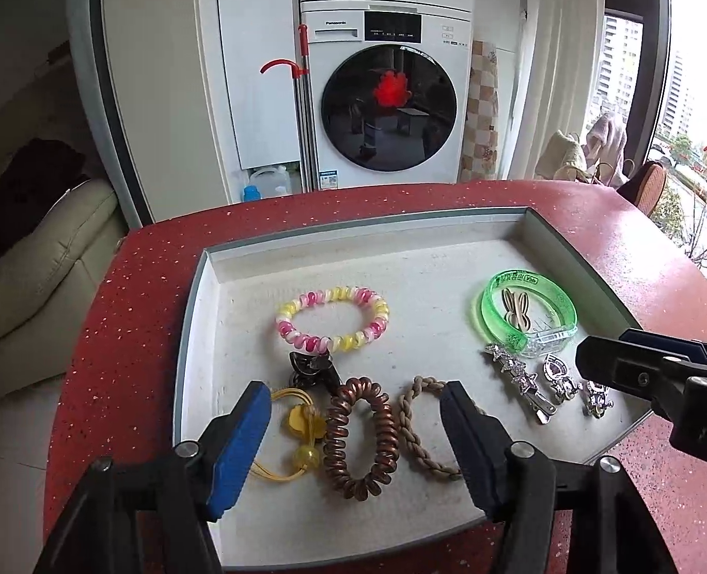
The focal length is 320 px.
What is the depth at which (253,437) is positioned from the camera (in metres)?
0.09

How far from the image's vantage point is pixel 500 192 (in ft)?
1.19

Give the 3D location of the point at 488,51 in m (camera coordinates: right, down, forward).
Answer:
(0.522, -0.933, 0.916)

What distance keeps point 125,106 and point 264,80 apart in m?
0.48

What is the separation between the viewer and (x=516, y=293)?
0.732 ft

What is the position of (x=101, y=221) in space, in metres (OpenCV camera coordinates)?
(-0.685, -0.190, 0.658)

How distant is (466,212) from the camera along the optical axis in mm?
258

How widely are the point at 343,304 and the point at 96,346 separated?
0.706ft

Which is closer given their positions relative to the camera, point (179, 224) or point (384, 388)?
point (384, 388)

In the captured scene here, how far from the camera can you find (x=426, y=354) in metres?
0.19

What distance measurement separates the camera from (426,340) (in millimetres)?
197

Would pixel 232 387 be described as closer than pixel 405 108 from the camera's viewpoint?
Yes

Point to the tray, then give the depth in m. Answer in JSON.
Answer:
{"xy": [455, 271], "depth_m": 0.245}

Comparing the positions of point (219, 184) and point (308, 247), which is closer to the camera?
point (308, 247)

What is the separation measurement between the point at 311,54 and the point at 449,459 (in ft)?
3.58

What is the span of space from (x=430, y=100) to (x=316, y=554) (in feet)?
4.04

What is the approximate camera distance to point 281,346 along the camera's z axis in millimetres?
199

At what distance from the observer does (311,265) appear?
0.25m

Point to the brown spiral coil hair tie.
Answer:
[362, 442]
